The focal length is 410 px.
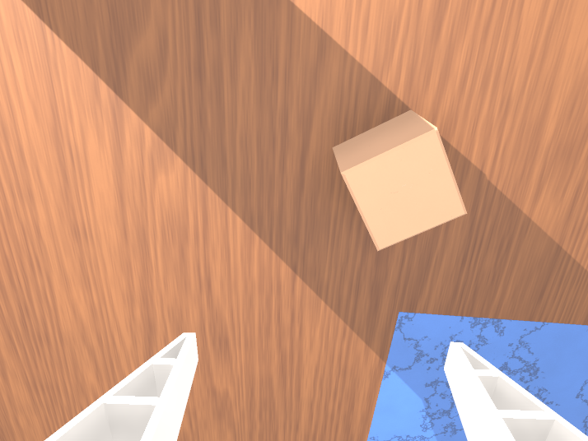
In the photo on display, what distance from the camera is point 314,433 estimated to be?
1.180ft

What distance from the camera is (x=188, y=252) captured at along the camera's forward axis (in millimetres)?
282

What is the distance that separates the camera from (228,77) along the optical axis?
0.765ft

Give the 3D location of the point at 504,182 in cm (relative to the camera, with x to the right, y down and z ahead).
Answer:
(13.4, -2.4, 26.1)

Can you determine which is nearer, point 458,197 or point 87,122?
point 458,197

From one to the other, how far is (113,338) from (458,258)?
26.2cm

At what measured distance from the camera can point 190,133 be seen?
0.810ft

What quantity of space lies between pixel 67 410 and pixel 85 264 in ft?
0.495

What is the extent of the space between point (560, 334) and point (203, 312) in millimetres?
273

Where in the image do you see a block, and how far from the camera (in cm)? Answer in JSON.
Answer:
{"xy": [399, 178], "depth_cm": 20.6}

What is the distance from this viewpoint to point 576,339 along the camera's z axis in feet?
1.034

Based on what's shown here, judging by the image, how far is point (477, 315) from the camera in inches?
12.03

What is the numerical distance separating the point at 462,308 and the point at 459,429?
0.132m

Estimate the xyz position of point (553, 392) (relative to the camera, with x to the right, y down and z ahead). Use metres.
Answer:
(0.215, 0.143, 0.339)

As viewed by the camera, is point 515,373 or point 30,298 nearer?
point 30,298

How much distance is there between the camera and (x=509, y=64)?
0.231 m

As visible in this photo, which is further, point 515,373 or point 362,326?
point 515,373

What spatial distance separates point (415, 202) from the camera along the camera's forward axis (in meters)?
0.212
